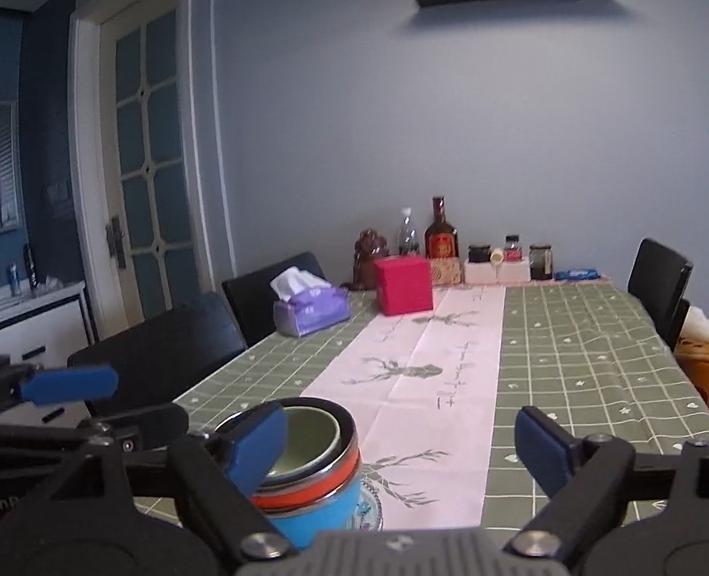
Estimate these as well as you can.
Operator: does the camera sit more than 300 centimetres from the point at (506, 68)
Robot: no
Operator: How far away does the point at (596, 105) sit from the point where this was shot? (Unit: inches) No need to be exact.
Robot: ~45 inches
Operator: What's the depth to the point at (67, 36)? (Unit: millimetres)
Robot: ~1783 millimetres
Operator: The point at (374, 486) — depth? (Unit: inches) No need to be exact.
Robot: ~18 inches
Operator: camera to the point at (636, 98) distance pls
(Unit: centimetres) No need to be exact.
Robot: ~110 centimetres
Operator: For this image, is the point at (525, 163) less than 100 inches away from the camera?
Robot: yes
